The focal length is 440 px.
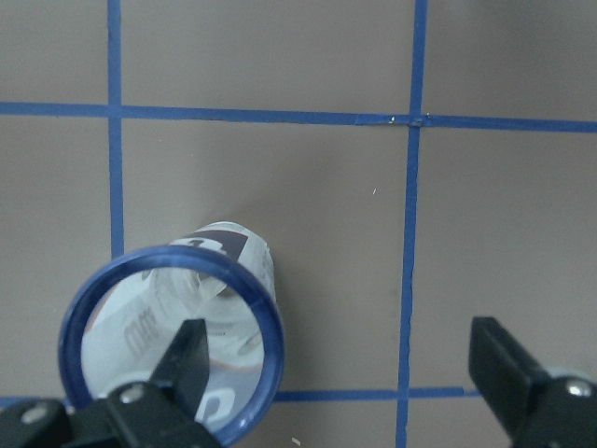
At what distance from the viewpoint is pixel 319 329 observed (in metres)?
0.367

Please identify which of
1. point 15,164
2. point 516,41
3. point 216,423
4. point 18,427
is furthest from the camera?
point 516,41

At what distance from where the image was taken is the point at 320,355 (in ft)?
1.208

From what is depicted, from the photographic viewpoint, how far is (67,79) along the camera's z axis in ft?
1.108

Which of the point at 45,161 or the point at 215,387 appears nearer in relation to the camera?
the point at 215,387

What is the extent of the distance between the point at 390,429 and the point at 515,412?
11.68 inches

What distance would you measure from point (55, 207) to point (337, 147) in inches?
9.03

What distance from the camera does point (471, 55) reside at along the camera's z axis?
0.364 metres

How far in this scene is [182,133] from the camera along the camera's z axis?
1.142 ft

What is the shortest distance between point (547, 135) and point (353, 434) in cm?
30.6

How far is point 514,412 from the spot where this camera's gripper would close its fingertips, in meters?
0.064

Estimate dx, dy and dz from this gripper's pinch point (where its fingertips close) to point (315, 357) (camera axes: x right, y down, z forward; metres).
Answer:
(-0.003, 0.076, 0.209)

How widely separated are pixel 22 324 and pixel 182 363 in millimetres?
302

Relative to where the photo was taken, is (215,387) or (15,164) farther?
(15,164)

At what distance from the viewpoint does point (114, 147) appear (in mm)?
344

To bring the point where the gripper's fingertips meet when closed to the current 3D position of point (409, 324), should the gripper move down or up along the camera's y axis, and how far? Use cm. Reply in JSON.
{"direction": "down", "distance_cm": 4.9}

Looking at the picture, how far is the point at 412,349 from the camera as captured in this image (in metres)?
0.375

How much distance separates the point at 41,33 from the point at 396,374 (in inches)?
15.64

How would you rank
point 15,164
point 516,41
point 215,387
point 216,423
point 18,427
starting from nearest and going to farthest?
point 18,427, point 216,423, point 215,387, point 15,164, point 516,41

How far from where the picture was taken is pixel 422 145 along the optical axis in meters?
0.365

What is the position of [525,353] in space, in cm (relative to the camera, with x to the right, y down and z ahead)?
(6.1, 3.6, 12.0)

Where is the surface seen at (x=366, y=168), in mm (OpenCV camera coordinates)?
(50, -45, 362)

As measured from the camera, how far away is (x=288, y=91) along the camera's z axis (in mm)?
353

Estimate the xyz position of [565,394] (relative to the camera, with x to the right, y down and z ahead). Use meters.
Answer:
(0.059, 0.039, 0.098)

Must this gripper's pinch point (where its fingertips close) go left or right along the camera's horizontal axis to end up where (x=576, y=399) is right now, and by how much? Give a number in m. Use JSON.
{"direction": "right", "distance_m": 0.048}

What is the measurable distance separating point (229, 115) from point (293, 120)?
0.052 meters

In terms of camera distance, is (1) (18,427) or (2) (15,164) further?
(2) (15,164)
